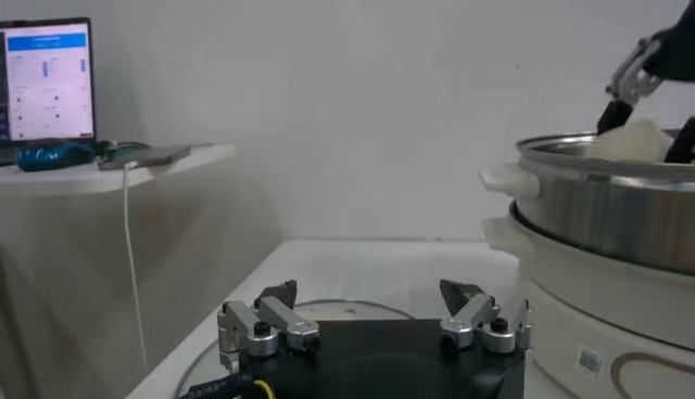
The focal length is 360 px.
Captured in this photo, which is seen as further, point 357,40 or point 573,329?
point 357,40

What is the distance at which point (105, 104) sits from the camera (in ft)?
2.522

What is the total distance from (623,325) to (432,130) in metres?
0.465

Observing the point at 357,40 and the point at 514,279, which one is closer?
the point at 514,279

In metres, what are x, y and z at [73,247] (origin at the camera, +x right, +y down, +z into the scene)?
(-0.699, 0.113, 0.888)

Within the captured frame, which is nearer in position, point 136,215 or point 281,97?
point 281,97

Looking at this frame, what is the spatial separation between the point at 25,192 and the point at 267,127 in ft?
1.374

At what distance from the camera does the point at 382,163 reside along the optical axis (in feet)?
2.302

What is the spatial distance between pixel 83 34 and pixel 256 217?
1.551 ft

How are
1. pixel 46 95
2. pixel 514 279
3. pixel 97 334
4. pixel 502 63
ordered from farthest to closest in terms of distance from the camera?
pixel 97 334
pixel 46 95
pixel 502 63
pixel 514 279

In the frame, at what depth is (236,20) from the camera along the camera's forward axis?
26.68 inches

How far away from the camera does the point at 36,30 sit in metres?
0.670

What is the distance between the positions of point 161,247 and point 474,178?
0.719 metres

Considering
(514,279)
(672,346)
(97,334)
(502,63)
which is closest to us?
(672,346)

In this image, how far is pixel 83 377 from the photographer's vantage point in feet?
3.296

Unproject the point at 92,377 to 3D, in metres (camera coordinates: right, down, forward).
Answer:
(-0.730, 0.495, 0.998)

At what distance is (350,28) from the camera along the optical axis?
0.647 m

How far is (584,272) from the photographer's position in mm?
284

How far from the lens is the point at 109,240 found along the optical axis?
86.3cm

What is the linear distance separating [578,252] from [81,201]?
1003mm

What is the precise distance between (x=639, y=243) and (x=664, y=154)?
109 mm

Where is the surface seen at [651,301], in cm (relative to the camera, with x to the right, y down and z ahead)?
(21.2, 7.0, 25.0)

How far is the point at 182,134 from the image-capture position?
29.84 inches
